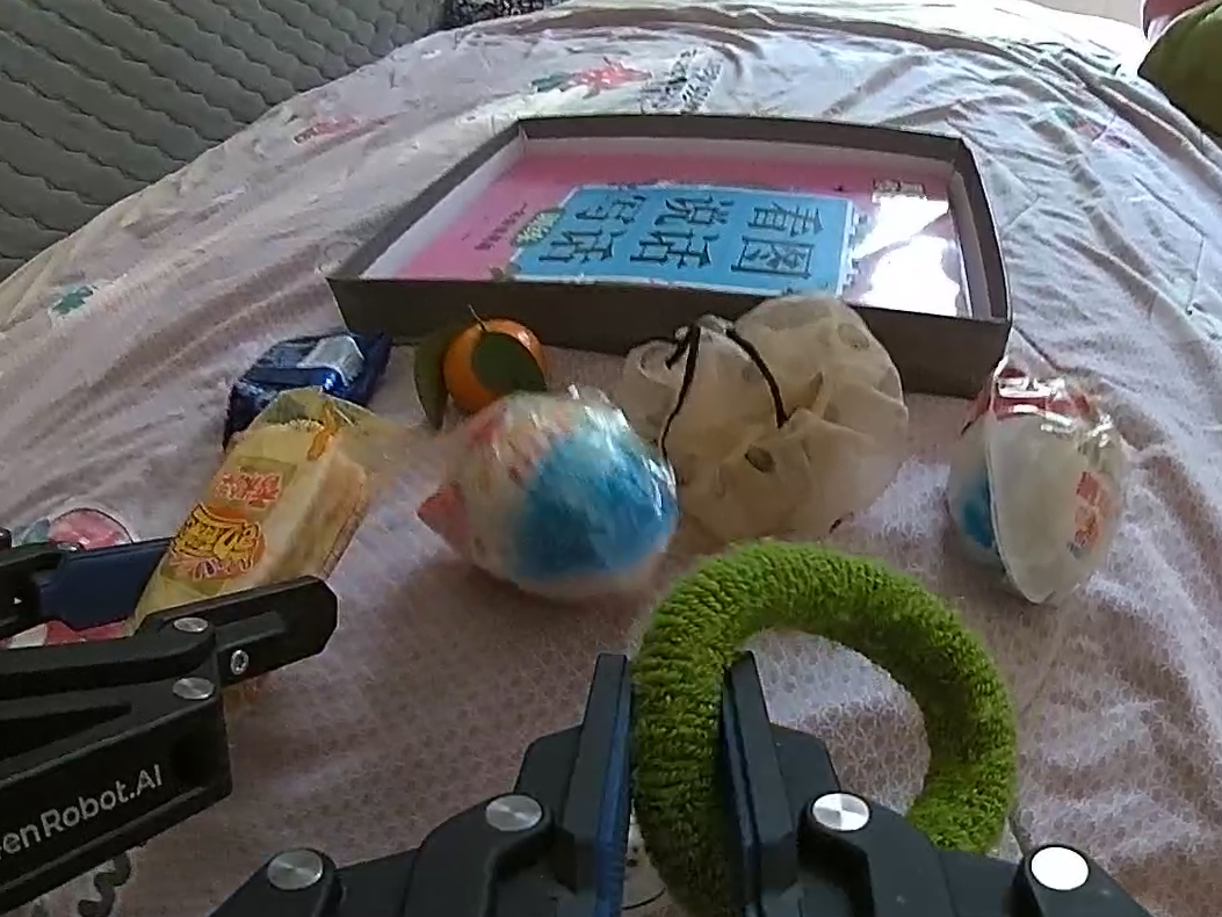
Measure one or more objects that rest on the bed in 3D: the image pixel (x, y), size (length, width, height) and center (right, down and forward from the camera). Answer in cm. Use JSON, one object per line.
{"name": "blue white wrapped ball", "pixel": [554, 496], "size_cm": [5.8, 4.3, 4.6], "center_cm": [-1.3, 1.6, 17.5]}

